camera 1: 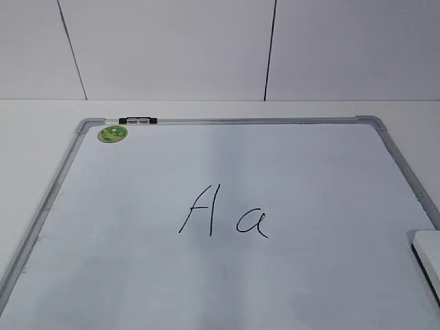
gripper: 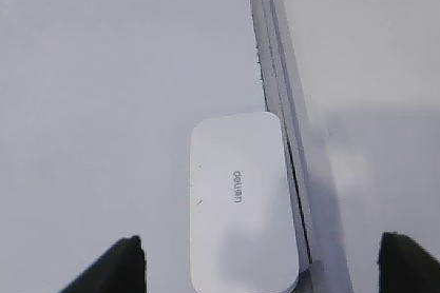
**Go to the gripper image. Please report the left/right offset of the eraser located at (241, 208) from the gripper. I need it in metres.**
0.007 m left.

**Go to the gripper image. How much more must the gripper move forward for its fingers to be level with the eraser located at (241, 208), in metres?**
Roughly 0.155 m.

